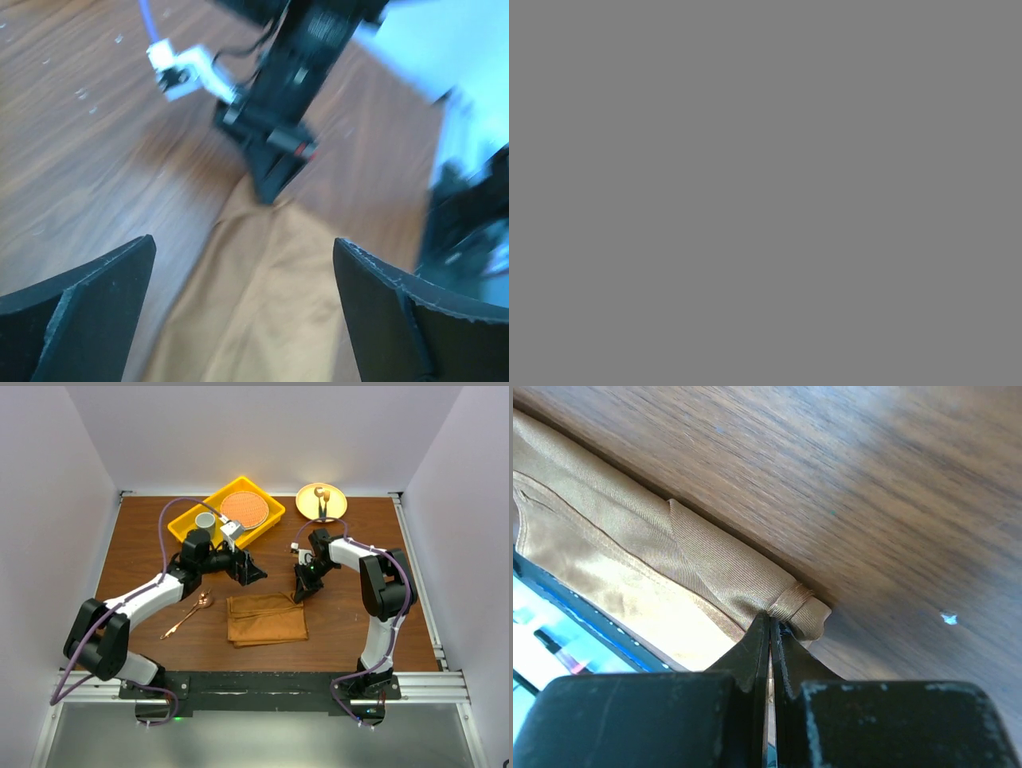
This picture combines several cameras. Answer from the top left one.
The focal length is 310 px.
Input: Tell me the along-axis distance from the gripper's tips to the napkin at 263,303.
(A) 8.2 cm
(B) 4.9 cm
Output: B
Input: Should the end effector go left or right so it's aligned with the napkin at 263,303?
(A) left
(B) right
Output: B
